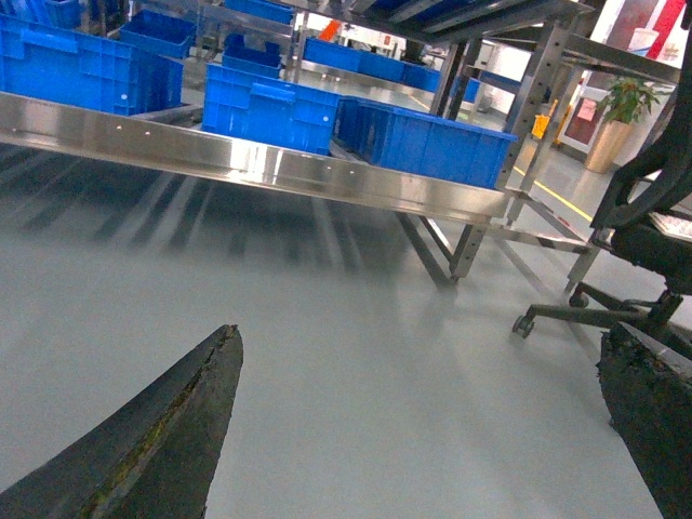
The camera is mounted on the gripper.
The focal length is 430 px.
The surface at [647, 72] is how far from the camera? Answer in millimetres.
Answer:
1309 mm
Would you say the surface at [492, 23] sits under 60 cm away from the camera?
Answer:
no
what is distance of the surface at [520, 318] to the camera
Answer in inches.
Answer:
51.9 in
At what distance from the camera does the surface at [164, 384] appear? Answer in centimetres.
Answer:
7.8 cm
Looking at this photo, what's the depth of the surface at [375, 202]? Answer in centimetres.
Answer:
115.5 cm
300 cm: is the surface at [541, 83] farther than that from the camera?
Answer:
no
